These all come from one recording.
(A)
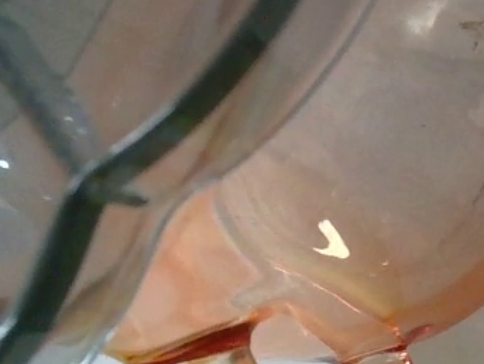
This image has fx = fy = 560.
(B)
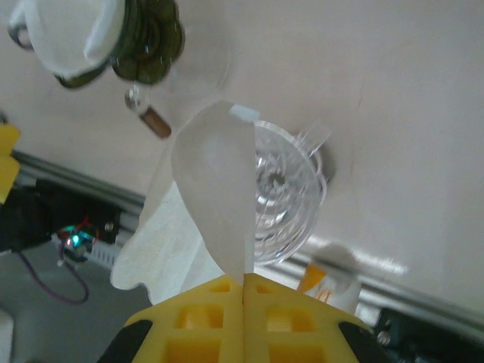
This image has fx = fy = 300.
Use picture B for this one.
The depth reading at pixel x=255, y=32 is 0.37m.
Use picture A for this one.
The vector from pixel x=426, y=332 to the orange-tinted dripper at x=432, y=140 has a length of 0.04m.
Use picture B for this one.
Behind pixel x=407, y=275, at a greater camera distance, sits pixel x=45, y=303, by 0.27m.
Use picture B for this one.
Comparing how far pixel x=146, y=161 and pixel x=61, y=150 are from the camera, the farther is pixel x=61, y=150.
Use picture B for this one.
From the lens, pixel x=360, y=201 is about 0.35m away.
